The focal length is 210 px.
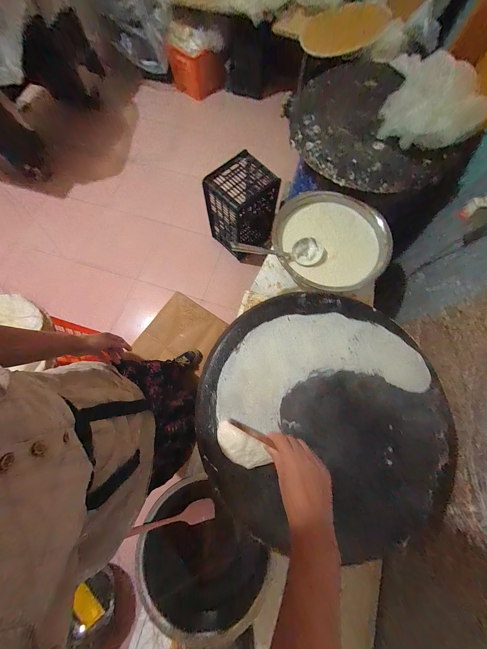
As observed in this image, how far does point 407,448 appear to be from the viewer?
1.425 feet

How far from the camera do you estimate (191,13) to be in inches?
57.22

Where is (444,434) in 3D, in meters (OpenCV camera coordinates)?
(0.423, 0.231, 0.442)

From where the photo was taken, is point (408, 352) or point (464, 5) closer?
point (408, 352)

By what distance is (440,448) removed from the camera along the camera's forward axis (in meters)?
0.434

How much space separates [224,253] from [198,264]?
237 millimetres

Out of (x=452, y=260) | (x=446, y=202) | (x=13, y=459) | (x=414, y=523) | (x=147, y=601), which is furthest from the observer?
(x=446, y=202)

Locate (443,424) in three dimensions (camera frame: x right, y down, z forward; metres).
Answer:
(0.425, 0.214, 0.449)

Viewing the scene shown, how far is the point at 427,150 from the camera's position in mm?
673

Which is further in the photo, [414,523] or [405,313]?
[405,313]

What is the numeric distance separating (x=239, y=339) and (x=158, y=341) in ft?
3.558

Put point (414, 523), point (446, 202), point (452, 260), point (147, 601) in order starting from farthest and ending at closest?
point (446, 202), point (452, 260), point (147, 601), point (414, 523)

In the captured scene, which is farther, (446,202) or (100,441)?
(446,202)

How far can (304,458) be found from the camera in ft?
1.130

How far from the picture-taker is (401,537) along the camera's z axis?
1.305 ft

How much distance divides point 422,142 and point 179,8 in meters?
1.997

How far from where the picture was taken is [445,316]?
0.651 metres

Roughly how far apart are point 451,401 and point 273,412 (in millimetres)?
491

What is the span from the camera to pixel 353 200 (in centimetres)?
77.1

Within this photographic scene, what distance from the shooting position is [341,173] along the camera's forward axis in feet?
2.458

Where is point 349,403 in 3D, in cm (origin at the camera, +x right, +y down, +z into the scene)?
(23.3, 17.5, 46.4)

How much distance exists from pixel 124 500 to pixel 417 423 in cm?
64.3

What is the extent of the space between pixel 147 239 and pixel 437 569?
2144 millimetres
